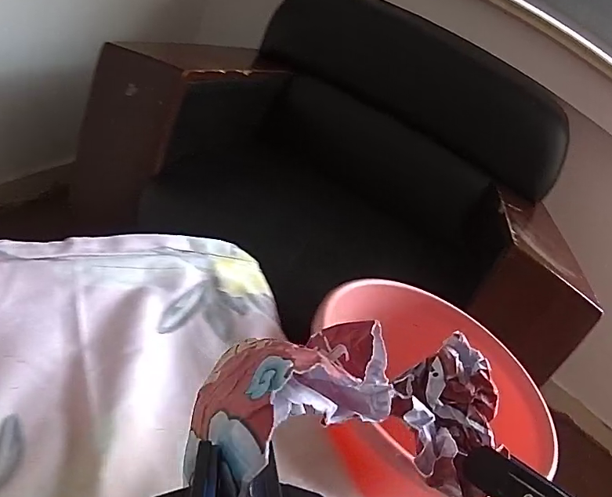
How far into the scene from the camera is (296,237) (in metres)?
0.80

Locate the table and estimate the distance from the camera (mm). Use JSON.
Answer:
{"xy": [52, 312], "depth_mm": 271}

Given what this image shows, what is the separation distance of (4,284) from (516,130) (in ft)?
3.65

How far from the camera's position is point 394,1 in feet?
3.97

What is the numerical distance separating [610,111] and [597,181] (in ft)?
0.66

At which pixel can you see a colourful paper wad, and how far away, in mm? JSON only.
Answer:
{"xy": [262, 390], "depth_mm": 119}

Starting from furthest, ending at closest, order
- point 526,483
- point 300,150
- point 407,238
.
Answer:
1. point 300,150
2. point 407,238
3. point 526,483

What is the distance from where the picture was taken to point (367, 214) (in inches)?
41.09

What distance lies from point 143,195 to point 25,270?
0.53 meters

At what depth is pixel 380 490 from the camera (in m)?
0.26

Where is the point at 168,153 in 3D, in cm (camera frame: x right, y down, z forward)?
(-22.8, -16.8, 79.3)

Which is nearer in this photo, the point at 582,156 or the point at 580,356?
the point at 582,156

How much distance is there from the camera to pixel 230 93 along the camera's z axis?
88.6cm

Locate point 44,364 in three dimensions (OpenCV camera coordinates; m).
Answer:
(-0.149, 0.063, 0.241)

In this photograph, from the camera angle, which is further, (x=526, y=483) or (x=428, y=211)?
(x=428, y=211)

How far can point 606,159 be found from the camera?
1142 mm

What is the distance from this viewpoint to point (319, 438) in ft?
0.89

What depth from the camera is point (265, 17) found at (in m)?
1.39

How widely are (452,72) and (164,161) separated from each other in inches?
28.82
